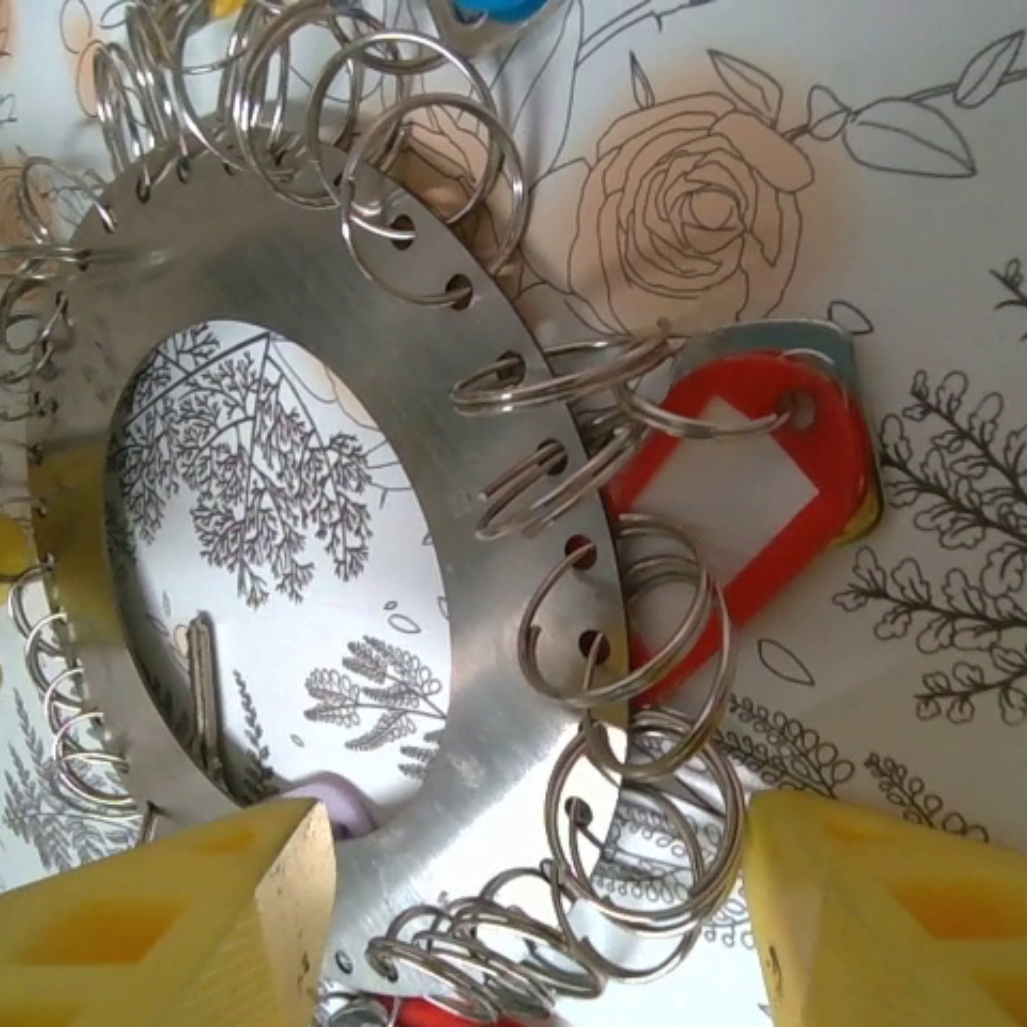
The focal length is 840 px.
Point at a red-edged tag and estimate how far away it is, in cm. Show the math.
Position in the image: (719, 486)
Edge pixels: (669, 393), (828, 542)
Size in the image = √((828 − 669)² + (542 − 393)²) = 218 px
Actual size ≈ 2.2 cm
Distance from the camera = focal length × actual size ÷ size in the image = 840 × 2.2 ÷ 218 = 8.5 cm
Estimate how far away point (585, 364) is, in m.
0.098
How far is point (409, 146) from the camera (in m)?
0.107
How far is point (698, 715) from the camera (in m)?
0.097
